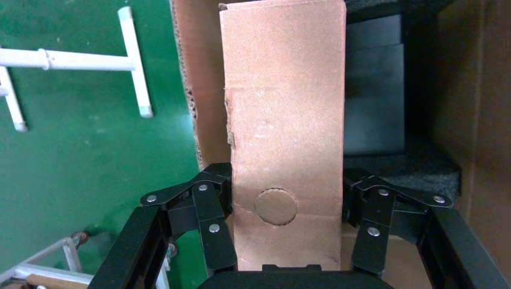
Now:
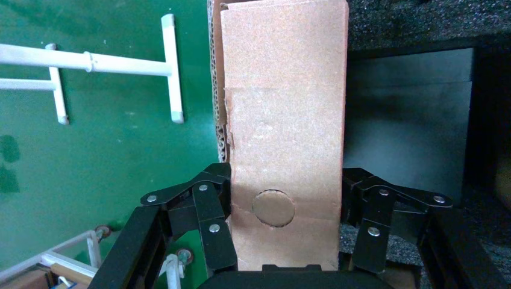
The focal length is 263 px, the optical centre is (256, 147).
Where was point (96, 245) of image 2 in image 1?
[74, 252]
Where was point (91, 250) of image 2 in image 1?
[69, 257]
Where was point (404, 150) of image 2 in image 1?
[355, 110]
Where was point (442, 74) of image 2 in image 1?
[378, 39]
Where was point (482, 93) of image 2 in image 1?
[415, 55]
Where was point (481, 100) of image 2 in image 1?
[415, 62]
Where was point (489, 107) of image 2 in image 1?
[421, 67]
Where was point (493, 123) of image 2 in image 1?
[425, 81]
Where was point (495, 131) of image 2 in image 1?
[426, 87]
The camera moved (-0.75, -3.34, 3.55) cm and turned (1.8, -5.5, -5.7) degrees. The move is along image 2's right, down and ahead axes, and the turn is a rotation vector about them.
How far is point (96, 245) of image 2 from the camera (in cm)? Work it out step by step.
In image 1: (74, 252)
Lens distortion: small
With the camera's turn undone = (74, 252) rotated by (-1.8, 5.5, 5.7) degrees = (98, 238)
Disparity in y = 238 − 245 = -7 px, too small to triangulate
Depth by eye ≈ 172.2 cm
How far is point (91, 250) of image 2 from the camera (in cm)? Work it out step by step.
In image 1: (69, 257)
Lens distortion: small
With the camera's turn undone = (69, 257) rotated by (-1.8, 5.5, 5.7) degrees = (93, 243)
Disparity in y = 243 − 250 = -7 px, too small to triangulate
Depth by eye ≈ 170.0 cm
